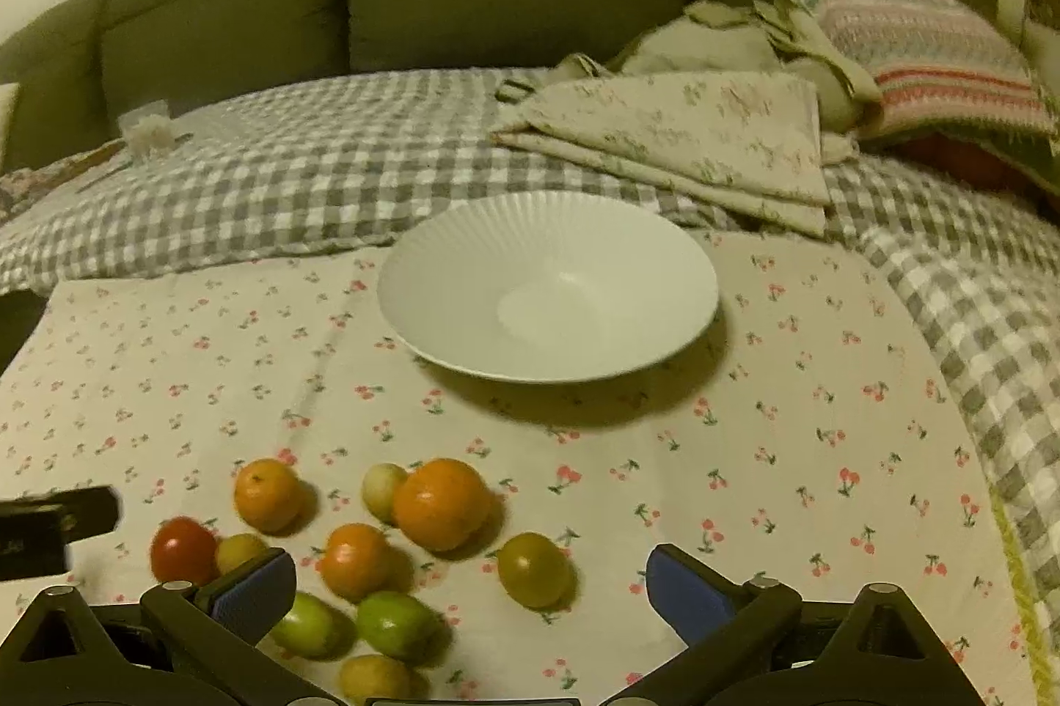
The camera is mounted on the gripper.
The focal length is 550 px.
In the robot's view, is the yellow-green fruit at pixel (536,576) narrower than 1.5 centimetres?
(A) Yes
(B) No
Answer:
B
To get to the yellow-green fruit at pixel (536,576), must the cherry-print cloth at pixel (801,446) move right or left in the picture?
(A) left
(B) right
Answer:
A
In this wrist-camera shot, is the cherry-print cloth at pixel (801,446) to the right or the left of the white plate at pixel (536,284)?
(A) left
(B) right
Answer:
B
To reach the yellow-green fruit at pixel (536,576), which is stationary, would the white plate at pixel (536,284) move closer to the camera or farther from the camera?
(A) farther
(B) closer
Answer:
B
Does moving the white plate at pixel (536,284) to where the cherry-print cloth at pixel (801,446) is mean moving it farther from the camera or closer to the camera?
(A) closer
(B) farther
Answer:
A
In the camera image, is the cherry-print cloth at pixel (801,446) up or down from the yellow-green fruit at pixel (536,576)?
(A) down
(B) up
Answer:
B
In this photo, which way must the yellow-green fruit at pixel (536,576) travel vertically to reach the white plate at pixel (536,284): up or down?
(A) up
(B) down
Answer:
A
